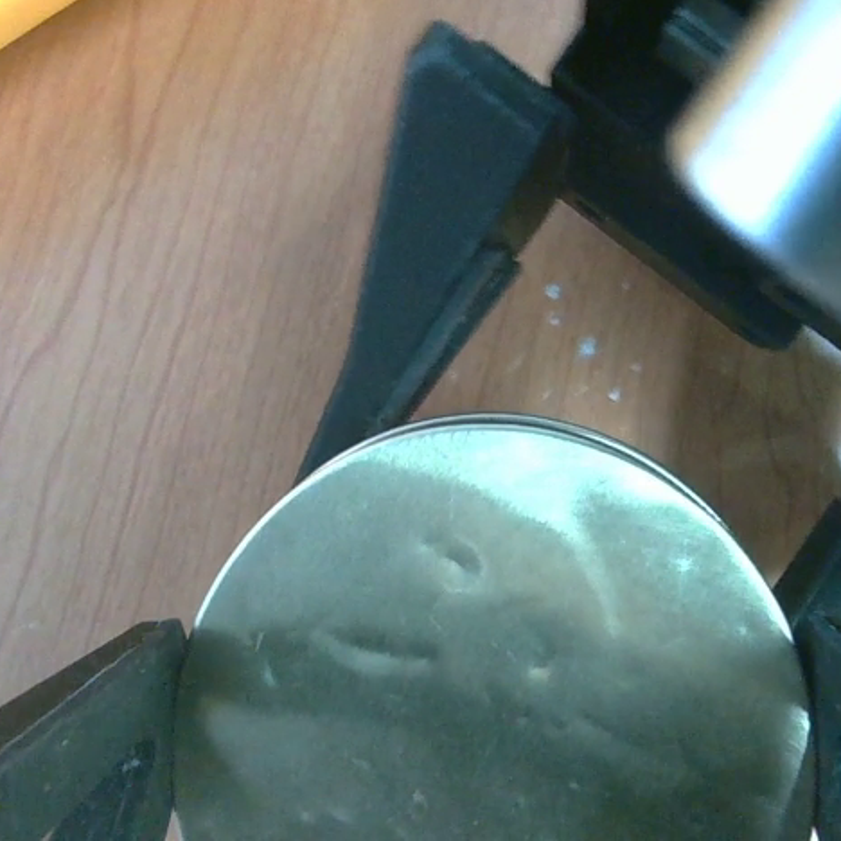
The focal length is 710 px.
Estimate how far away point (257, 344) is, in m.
0.163
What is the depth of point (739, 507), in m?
0.156
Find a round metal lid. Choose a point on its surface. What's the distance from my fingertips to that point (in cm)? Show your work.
Where the fingertips would meet: at (489, 666), depth ≈ 9.5 cm
Round metal lid: at (491, 644), depth ≈ 8.9 cm
Forward = object depth − fingertip depth = 8.9 − 9.5 = -0.6 cm
Right of the fingertips ≈ 0.0 cm
Down from the fingertips ≈ -0.5 cm
Straight-line distance = √(forward² + right² + down²) = √((-0.6)² + 0.0² + (-0.5)²) = 0.8 cm
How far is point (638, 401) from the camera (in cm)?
15.9
